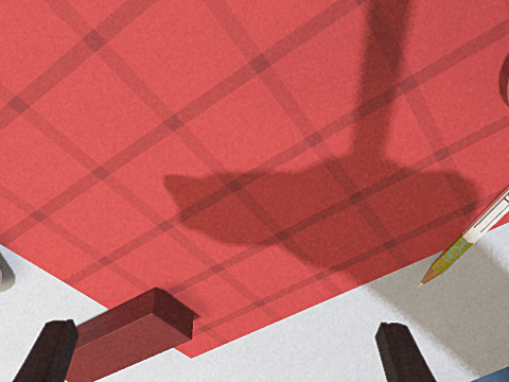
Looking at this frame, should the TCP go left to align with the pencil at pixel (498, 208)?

Nope.

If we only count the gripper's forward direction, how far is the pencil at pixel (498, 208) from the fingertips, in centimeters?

8.5 cm.

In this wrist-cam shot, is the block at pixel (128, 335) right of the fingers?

Nope.

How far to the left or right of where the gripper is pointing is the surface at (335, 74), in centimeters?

4.1 cm right.

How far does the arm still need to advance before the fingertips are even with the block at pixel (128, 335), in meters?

0.066 m.

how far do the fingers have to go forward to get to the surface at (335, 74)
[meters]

0.086 m.

